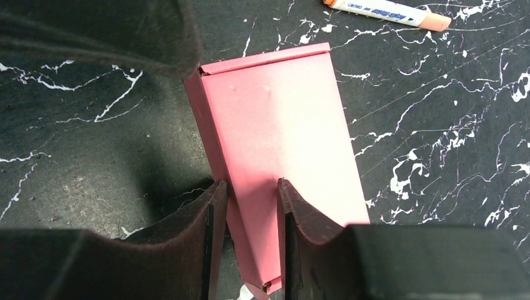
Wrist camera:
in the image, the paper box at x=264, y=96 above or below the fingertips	above
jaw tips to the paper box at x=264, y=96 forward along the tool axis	3.4 cm
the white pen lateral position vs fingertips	9.6 cm to the right
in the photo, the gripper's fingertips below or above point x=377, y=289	above
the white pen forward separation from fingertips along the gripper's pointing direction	12.8 cm
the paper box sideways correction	0.8 cm to the right
